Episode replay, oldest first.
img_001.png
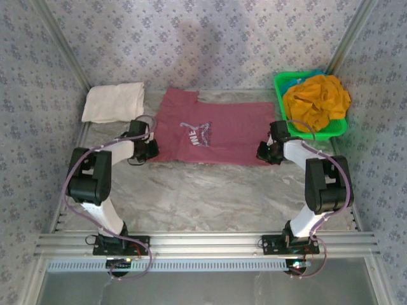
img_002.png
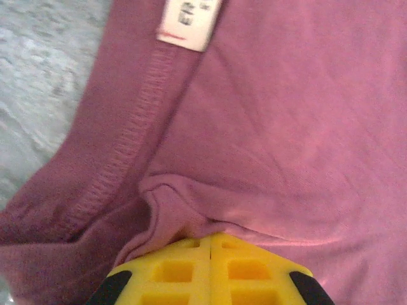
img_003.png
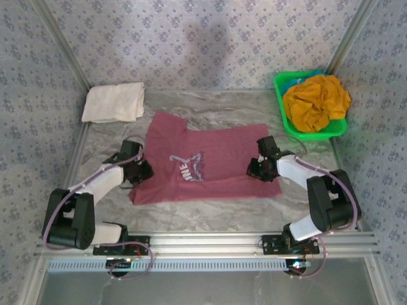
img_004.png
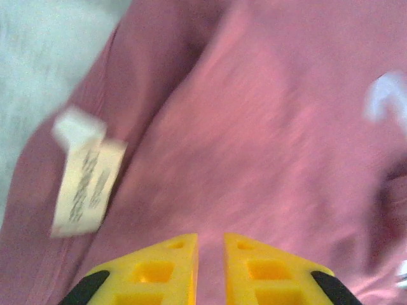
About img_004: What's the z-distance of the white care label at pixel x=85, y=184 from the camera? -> 3.6 inches.
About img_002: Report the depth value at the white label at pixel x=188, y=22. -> 3.4 inches.
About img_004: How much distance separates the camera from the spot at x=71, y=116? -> 3.6 inches.
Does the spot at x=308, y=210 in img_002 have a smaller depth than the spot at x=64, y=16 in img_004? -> No.
